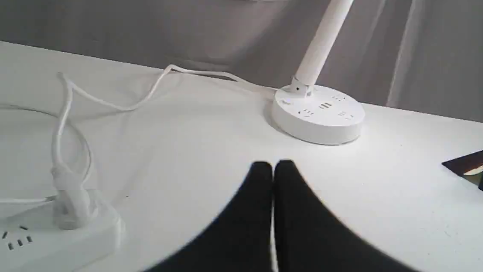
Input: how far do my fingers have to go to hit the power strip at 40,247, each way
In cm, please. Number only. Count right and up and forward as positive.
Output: (-17.4, -14.0, 13.5)
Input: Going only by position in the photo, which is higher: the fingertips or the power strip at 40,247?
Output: the fingertips
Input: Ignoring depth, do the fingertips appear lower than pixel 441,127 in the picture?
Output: yes
